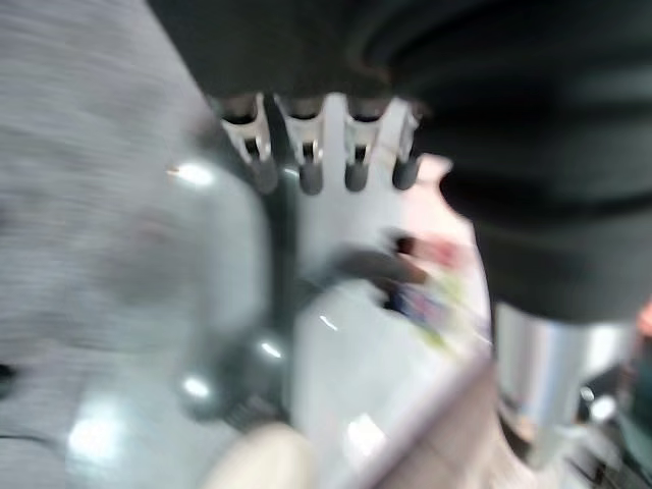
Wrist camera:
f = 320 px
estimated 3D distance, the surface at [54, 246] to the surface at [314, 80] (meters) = 0.674
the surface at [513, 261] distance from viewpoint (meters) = 0.062
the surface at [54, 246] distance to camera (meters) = 0.553
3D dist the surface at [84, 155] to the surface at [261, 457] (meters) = 0.575
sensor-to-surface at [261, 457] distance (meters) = 0.442
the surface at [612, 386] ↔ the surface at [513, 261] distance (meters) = 0.037
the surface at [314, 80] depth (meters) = 0.078
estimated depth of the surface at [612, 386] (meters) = 0.068
